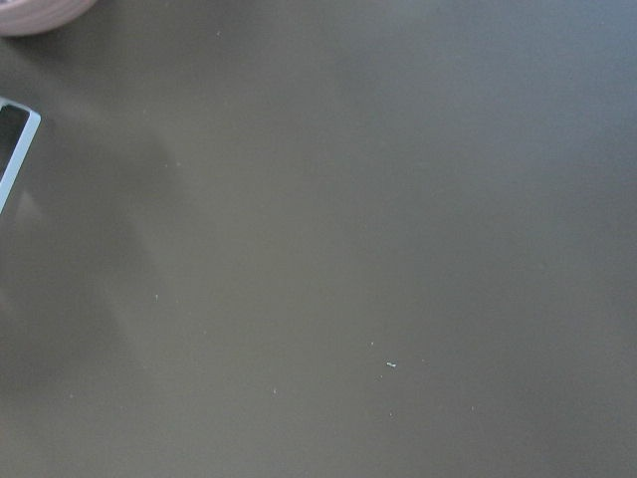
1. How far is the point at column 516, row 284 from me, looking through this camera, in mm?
391 millimeters.
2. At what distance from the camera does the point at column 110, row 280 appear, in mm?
364 millimeters.
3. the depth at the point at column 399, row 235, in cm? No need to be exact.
38 centimeters.
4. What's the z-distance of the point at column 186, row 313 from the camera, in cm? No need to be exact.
37 centimeters.
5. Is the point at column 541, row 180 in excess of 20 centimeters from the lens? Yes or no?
Yes.
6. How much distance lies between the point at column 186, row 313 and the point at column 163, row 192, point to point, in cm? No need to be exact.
10 centimeters.
